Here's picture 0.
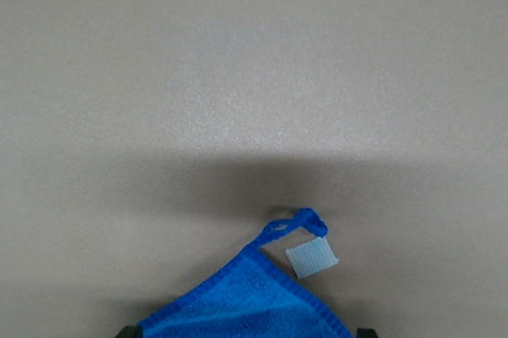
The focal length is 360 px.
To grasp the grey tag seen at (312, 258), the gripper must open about 2.2 centimetres.
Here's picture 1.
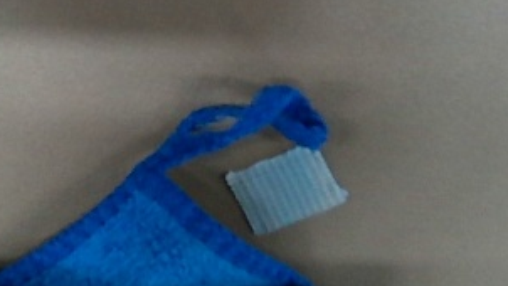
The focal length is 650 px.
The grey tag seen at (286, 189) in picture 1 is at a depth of 14.8 centimetres.
